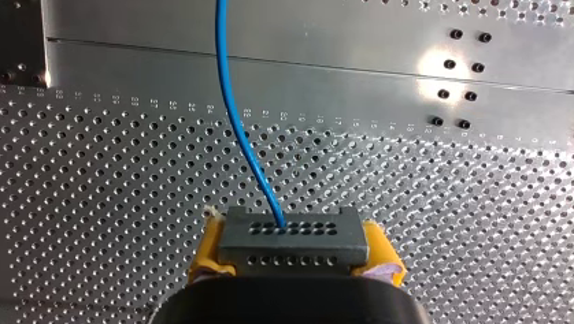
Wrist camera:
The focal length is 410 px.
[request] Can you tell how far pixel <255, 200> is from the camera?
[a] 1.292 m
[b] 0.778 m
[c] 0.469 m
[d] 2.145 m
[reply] [c]
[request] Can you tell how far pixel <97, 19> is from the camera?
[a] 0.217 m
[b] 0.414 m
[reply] [b]
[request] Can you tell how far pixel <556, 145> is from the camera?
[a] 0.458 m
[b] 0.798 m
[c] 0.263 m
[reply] [a]
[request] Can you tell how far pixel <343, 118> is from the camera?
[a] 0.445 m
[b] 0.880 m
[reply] [a]
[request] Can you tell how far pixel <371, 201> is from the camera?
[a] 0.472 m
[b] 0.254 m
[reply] [a]
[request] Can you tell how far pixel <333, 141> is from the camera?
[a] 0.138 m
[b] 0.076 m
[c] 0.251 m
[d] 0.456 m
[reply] [d]
